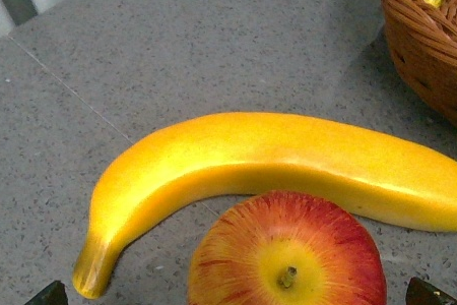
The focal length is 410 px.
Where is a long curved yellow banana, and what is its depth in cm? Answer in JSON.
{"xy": [385, 178], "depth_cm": 17.5}
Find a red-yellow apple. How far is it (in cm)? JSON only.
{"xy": [287, 281], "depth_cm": 12.7}
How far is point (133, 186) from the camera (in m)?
0.191
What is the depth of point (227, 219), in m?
0.138
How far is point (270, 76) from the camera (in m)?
0.263
